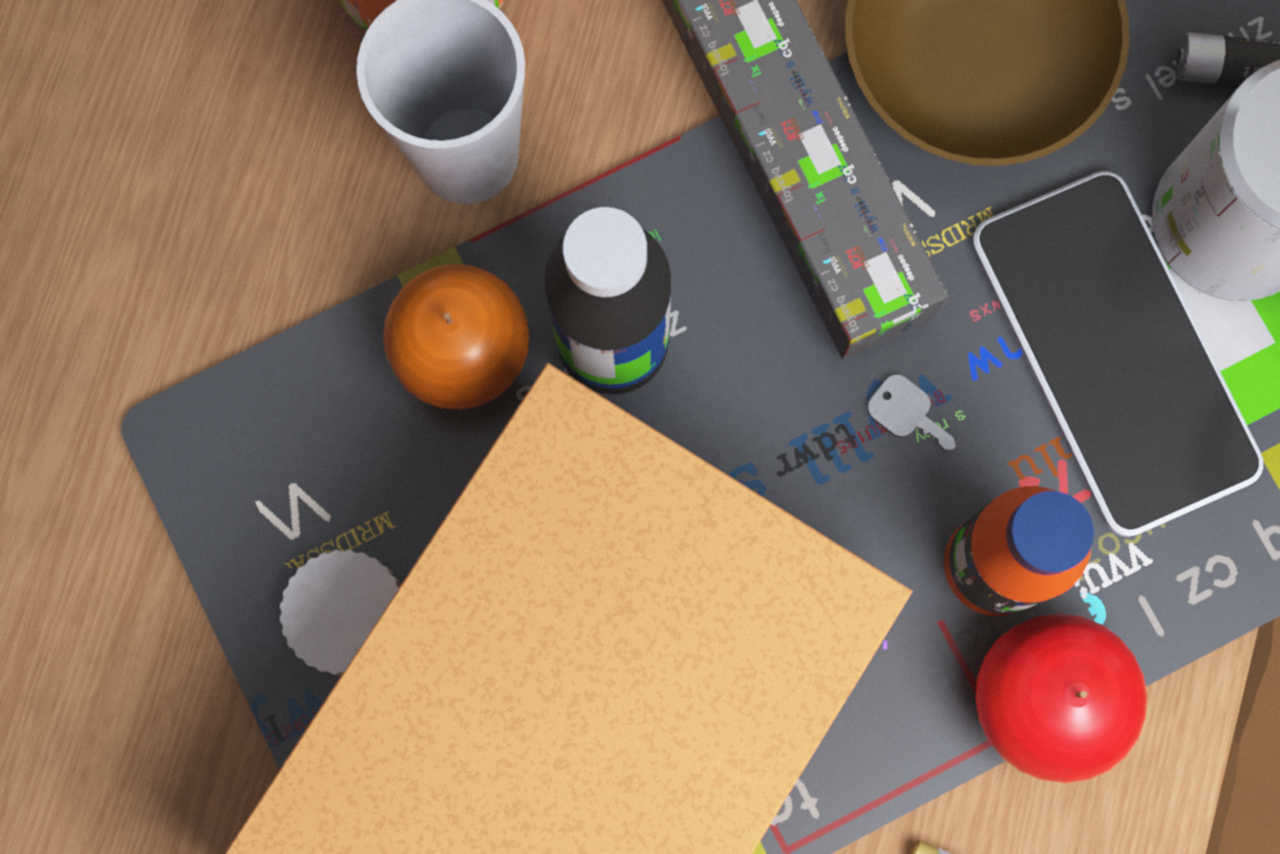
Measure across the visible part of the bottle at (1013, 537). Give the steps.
Actual span: about 4.3 cm
Opposite edges: (997, 497), (1040, 601)
Span in pixels = sqrt((1040 - 997)^2 + (601 - 497)^2) = 113 px
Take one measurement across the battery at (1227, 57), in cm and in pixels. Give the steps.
Actual span: about 2.1 cm
Opposite edges: (1225, 84), (1230, 36)
Span in pixels = sqrt((1230 - 1225)^2 + (84 - 36)^2) = 48 px
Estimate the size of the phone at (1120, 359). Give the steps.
Actual span: about 15.0 cm
Opposite edges: (1041, 196), (1192, 508)
Span in pixels = sqrt((1192 - 1041)^2 + (508 - 196)^2) = 347 px
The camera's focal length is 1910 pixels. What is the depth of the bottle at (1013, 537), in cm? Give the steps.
Distance from the camera = focal length * actual span / span in pixels = 1910 * 4.3 / 113 = 72.7 cm
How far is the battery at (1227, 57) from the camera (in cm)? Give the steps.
Distance from the camera = focal length * actual span / span in pixels = 1910 * 2.1 / 48 = 83.6 cm
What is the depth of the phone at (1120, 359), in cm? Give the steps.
Distance from the camera = focal length * actual span / span in pixels = 1910 * 15.0 / 347 = 82.6 cm
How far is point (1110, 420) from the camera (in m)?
0.822
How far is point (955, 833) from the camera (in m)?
0.803
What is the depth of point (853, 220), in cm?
80.8
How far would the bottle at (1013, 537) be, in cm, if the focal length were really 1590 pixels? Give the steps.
Distance from the camera = focal length * actual span / span in pixels = 1590 * 4.3 / 113 = 60.5 cm
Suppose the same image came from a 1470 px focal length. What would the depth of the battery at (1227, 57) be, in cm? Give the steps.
Distance from the camera = focal length * actual span / span in pixels = 1470 * 2.1 / 48 = 64.3 cm
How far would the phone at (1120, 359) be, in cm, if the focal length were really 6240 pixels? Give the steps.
Distance from the camera = focal length * actual span / span in pixels = 6240 * 15.0 / 347 = 269.7 cm
